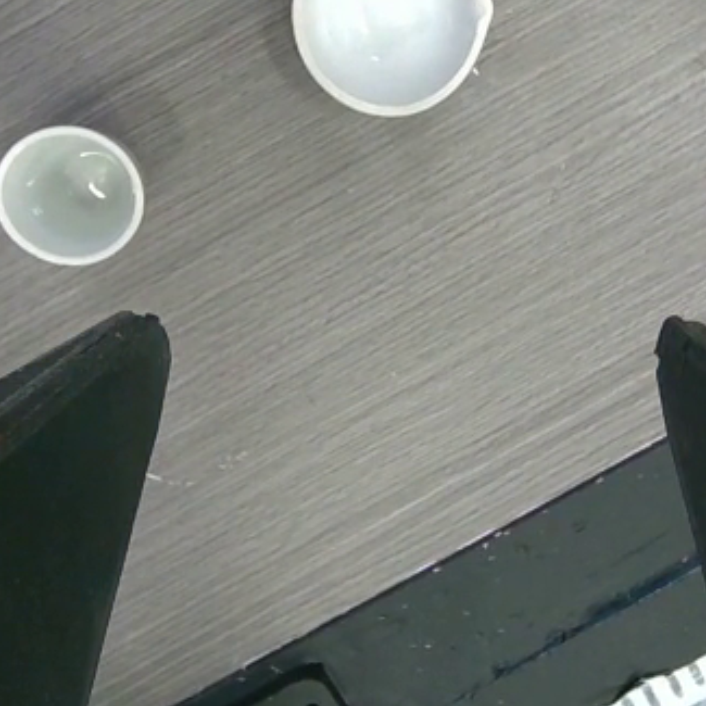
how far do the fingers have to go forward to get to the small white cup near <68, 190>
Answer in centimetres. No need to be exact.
Estimated 11 centimetres.

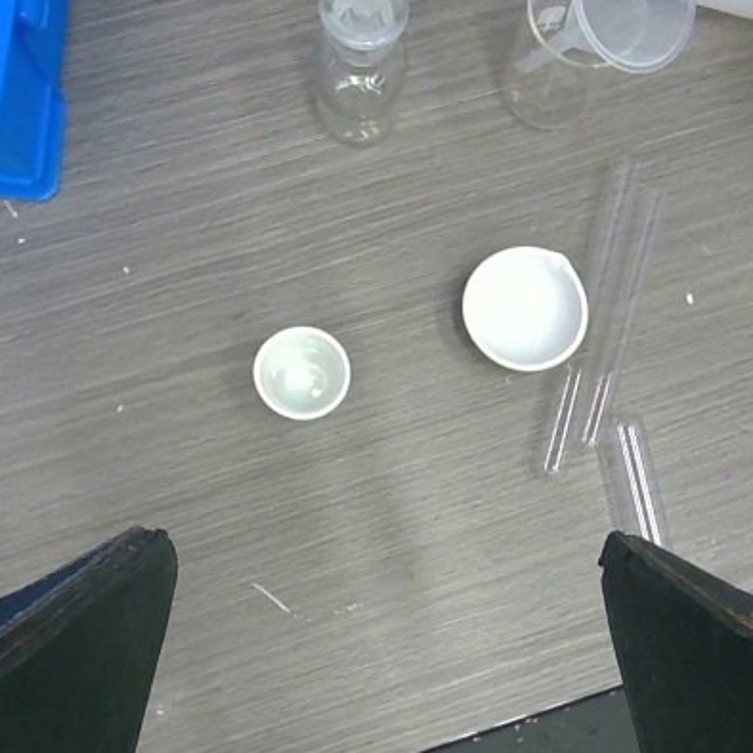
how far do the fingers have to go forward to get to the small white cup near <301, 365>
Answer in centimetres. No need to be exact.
Estimated 19 centimetres.

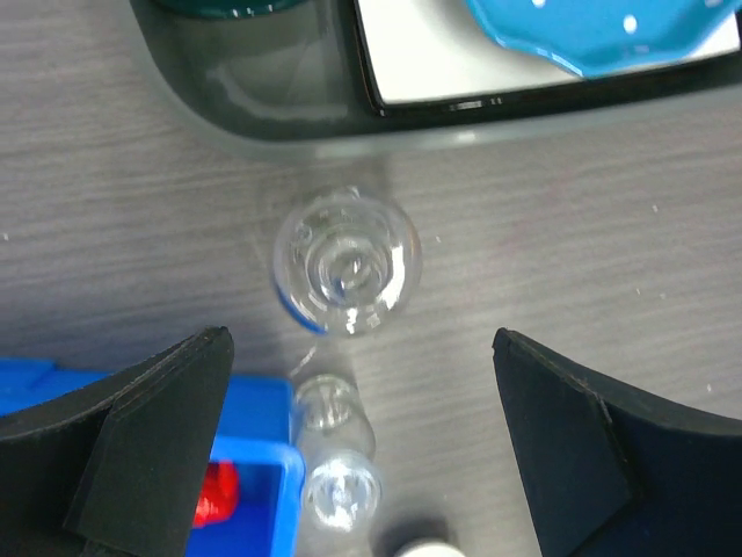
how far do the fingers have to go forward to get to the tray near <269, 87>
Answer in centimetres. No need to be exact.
Estimated 16 centimetres.

